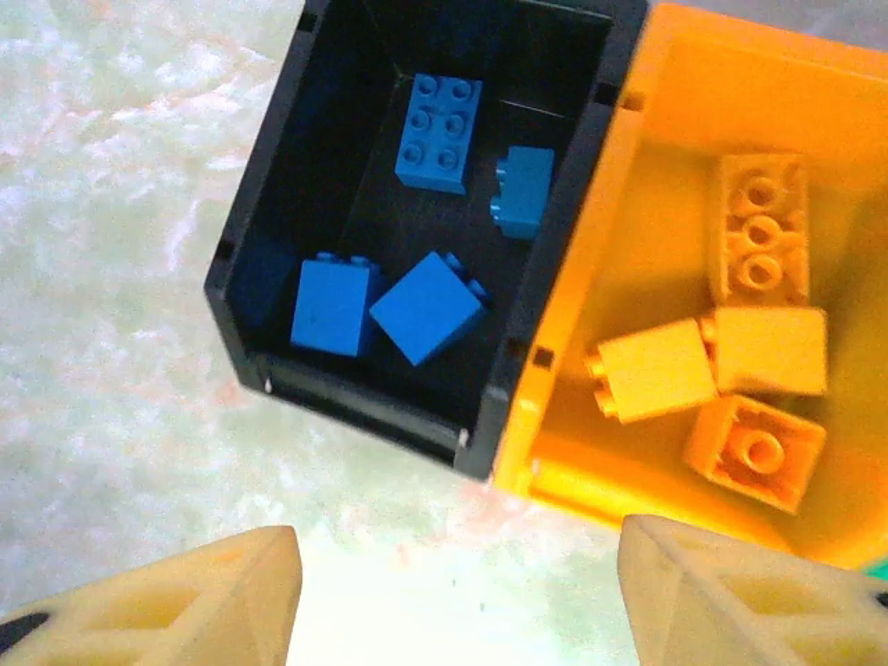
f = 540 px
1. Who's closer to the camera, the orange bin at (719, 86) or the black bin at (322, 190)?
The orange bin.
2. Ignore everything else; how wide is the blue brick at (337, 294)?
1.3 inches.
